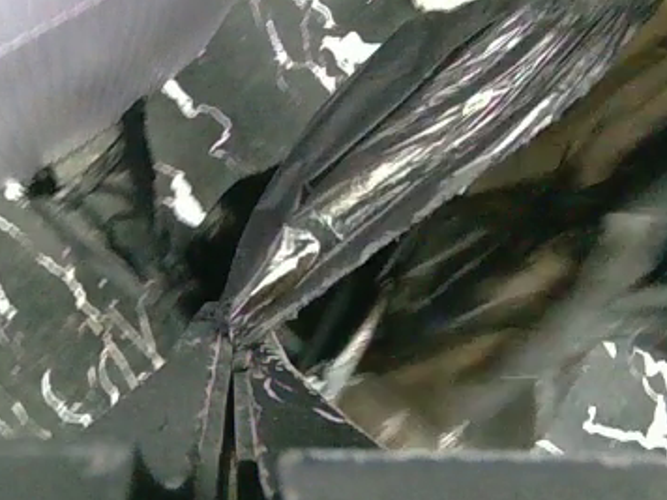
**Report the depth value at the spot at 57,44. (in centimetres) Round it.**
17 centimetres

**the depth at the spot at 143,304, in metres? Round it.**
0.35 metres

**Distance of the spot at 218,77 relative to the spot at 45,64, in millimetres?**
194 millimetres

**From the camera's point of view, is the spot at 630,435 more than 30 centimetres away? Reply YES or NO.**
YES

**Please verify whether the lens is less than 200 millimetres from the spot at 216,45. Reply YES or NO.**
NO

